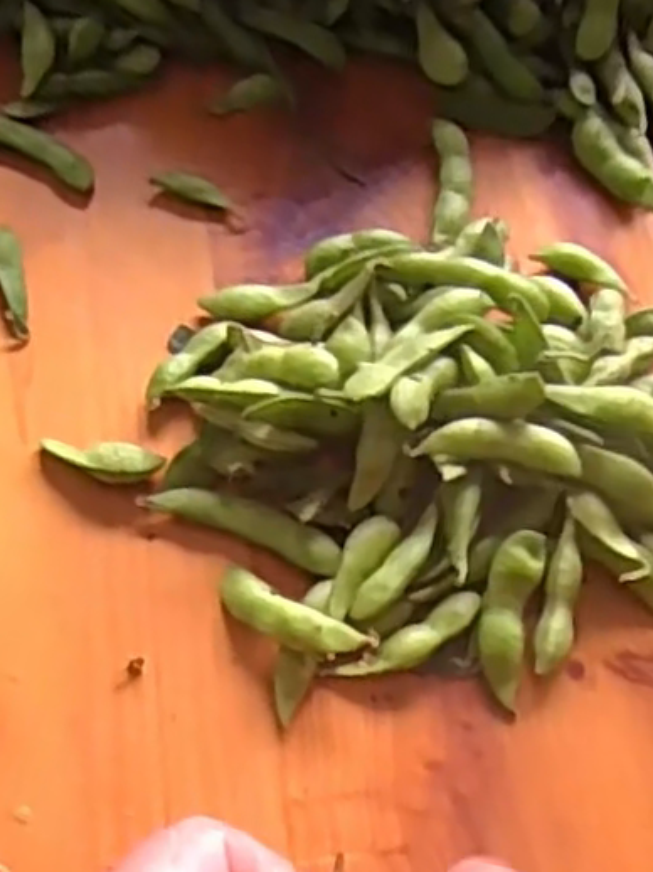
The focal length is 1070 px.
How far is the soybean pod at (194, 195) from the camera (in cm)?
34.7
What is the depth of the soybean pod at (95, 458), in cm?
30.0
